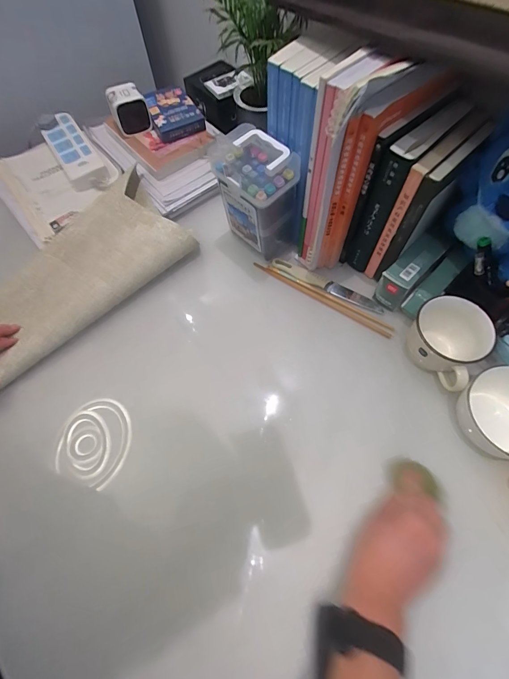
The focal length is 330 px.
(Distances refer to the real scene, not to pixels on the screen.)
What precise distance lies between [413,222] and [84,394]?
1.816 ft

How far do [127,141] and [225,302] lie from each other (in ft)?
1.348

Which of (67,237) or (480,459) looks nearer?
(480,459)

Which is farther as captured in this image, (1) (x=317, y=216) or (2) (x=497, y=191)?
(1) (x=317, y=216)

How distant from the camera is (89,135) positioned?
0.723 metres

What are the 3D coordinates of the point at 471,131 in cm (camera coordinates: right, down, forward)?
(27.1, -25.9, 41.0)

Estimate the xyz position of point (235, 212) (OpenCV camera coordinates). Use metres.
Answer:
(-0.032, -0.209, 0.541)

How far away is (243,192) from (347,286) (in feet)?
0.816

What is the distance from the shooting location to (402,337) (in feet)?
1.717

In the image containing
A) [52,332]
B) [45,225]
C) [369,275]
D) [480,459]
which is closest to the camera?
[480,459]

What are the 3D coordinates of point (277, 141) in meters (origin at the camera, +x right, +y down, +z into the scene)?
(0.032, -0.273, 0.452)

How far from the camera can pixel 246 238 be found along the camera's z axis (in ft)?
1.885

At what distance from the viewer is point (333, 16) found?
366 millimetres

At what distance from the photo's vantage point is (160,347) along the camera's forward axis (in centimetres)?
56.9

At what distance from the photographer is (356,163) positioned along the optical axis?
0.403 m

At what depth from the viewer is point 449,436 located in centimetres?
47.8

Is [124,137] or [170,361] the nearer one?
[170,361]

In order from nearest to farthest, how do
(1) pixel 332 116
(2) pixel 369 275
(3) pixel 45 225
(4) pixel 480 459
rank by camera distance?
(1) pixel 332 116, (4) pixel 480 459, (2) pixel 369 275, (3) pixel 45 225

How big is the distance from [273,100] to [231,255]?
0.245 metres

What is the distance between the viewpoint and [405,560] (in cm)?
33.6

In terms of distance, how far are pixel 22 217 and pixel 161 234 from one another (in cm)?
33.9

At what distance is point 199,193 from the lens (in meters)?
0.647

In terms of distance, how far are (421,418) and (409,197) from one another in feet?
1.025
